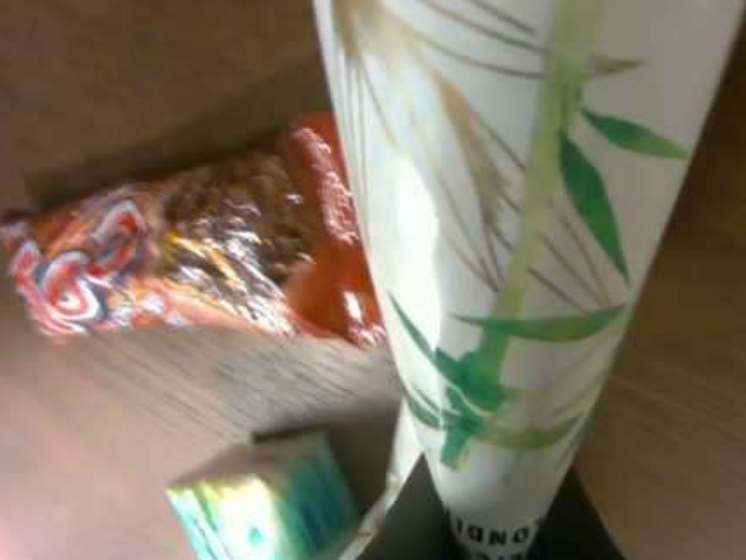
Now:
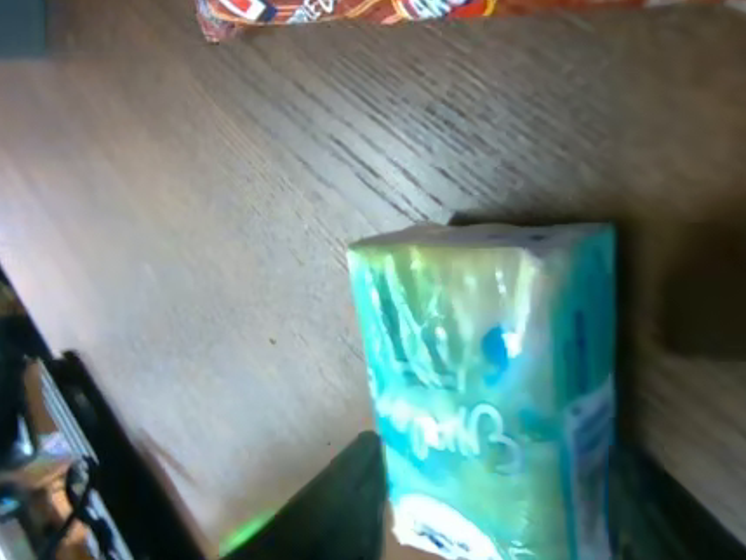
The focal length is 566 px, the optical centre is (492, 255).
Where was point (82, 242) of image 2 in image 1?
out of view
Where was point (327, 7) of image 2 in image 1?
[125, 323]
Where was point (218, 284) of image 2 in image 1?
[119, 512]
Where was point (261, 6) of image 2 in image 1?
[81, 327]
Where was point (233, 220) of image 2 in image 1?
[116, 459]
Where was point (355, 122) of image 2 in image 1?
[174, 381]
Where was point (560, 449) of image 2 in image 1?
out of view
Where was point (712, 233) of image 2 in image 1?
[376, 426]
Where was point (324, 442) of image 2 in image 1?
out of view
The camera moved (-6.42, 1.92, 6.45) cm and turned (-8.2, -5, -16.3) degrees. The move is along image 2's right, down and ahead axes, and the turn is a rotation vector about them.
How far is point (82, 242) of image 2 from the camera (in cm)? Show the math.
Same point in image 1: out of view, so can't triangulate
Depth by eye ≈ 33.5 cm
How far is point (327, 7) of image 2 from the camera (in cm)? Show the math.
Same point in image 1: (125, 323)
Lens distortion: small
Without the rotation = (125, 323) rotated by (8.2, 5, 16.3) degrees = (196, 147)
Disparity in y = 147 - 7 = 140 px
Pixels from centre = 147 - 255 = -108 px
Depth = (focal length × move down - pixels from centre × move ahead) / disparity = (566 × 1.92 - (-108) × 6.45) / 140 = (1086.72 - (-696.6)) / 140 = 1783.32 / 140 = 12.7 cm
